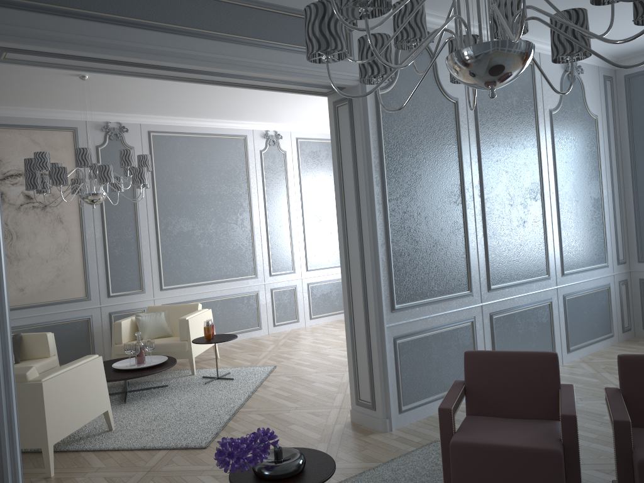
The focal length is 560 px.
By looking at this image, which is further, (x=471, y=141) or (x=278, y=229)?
(x=278, y=229)

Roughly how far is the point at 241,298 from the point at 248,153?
1.85m

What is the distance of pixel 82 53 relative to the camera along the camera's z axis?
2528 millimetres

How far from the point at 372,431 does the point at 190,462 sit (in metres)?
1.13

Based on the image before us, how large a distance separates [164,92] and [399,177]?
9.33 feet

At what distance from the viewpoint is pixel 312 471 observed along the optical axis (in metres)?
2.11

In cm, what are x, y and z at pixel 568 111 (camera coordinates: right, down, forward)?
(220, -107, 497)

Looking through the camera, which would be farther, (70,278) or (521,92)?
(70,278)

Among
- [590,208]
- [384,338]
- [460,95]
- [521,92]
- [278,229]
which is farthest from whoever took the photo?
[278,229]

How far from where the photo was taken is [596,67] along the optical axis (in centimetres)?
531

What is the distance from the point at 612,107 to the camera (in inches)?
215

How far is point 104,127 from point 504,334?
15.1 feet

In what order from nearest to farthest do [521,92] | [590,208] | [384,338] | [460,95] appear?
[384,338] < [460,95] < [521,92] < [590,208]

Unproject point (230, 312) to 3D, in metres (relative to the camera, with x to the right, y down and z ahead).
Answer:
(-1.14, 1.00, 6.92)

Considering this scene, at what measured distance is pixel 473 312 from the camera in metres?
4.06

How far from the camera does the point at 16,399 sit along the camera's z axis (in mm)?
2366

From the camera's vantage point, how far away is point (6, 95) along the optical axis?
5.11 meters

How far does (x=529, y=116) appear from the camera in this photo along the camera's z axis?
4.61 m

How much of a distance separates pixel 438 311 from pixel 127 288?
3769mm

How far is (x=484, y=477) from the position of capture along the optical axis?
2.31 metres

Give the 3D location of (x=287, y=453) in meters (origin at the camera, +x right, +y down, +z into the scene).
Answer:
(-0.14, 0.87, 2.19)

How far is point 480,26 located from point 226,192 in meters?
5.74
